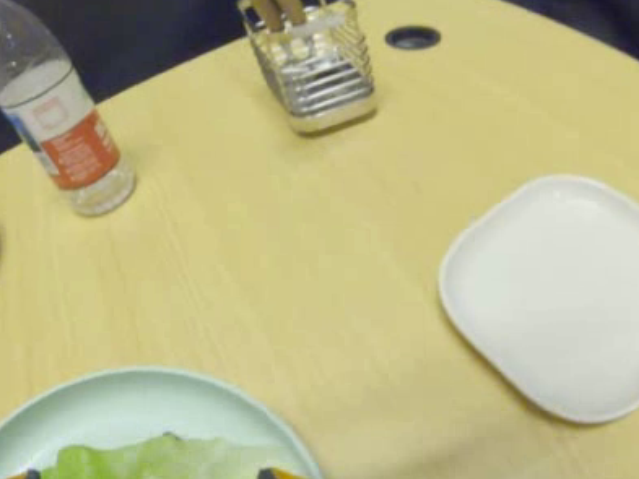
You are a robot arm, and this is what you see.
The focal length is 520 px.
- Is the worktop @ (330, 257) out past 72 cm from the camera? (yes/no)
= no
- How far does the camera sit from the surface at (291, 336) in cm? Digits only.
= 27.7
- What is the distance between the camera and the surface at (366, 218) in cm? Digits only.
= 33.8
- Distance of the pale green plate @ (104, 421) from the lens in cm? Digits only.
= 23.7
